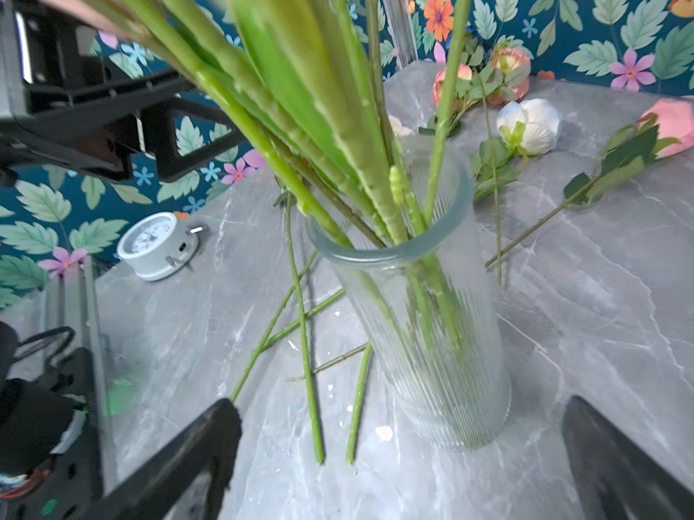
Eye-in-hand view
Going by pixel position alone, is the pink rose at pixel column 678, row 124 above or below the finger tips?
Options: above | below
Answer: above
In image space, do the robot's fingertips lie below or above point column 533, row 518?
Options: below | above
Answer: above
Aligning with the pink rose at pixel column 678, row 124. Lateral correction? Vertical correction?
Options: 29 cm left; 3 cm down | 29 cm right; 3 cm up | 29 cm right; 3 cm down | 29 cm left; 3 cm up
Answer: 29 cm right; 3 cm up
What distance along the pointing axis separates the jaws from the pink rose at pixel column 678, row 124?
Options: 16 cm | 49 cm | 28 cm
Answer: 28 cm
